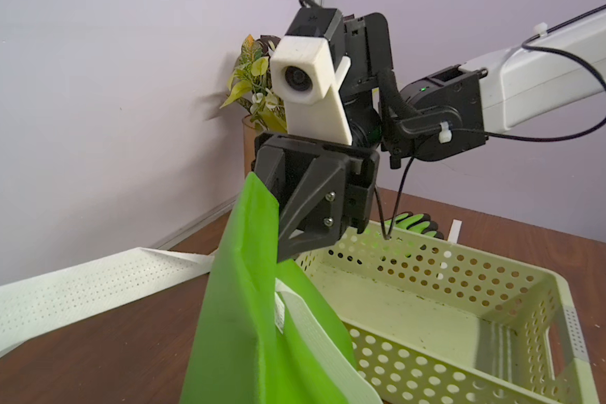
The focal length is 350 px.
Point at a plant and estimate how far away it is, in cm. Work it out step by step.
Pixel: (250, 83)
Endpoints: (253, 38), (253, 126)
Size in the image = 126 − 38 = 88 px
True size ≈ 14.1 cm
Depth = focal length × true size / size in the image = 350 × 14.1 / 88 = 56.1 cm
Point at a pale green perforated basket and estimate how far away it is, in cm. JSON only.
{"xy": [450, 312], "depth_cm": 47.0}
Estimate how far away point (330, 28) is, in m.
0.21
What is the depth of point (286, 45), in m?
0.21
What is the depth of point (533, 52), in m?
0.28
